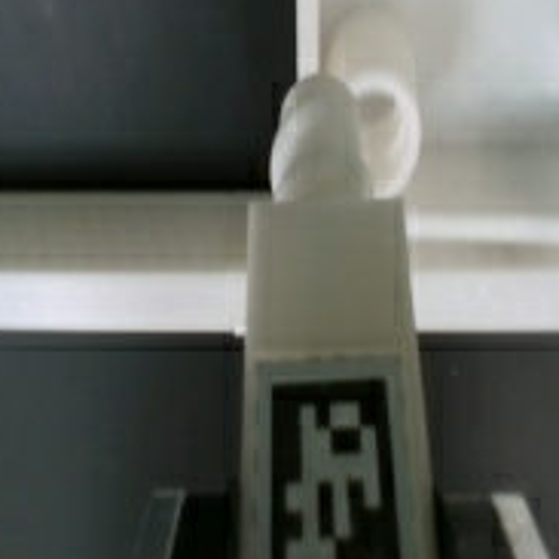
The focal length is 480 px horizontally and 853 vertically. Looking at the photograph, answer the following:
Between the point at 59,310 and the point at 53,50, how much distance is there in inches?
2.41

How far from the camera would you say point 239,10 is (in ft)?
0.597

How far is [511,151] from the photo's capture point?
189 millimetres

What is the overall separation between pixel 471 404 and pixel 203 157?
16.9 centimetres

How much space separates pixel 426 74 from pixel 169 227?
0.112 meters

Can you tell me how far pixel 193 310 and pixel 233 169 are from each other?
0.127ft

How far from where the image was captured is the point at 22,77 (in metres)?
0.204

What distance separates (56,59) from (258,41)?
0.270 ft

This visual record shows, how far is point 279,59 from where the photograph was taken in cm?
18.9

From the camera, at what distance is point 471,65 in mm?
179

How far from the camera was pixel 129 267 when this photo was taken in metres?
0.204

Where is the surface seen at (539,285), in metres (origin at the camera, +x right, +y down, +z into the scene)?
(0.102, 0.001, 0.187)

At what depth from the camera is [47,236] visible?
0.703 ft

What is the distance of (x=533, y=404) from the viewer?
0.266 meters

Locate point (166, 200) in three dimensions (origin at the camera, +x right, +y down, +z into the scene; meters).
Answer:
(-0.050, -0.020, 0.218)

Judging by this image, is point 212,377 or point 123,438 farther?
point 123,438

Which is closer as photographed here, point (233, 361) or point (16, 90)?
point (16, 90)

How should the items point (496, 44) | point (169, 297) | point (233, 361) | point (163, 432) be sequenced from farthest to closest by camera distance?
point (163, 432) > point (233, 361) > point (169, 297) > point (496, 44)

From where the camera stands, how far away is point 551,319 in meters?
0.194

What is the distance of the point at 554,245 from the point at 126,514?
0.948 ft

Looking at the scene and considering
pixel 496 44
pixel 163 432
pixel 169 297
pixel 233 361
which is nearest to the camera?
pixel 496 44

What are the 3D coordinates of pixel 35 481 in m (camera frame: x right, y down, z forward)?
(-0.165, 0.077, 0.336)

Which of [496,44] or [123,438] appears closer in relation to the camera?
[496,44]
